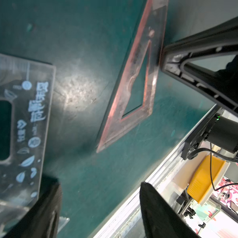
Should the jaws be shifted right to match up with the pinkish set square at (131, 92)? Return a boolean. true
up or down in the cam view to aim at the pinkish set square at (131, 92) up
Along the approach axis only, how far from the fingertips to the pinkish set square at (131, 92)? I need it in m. 0.037
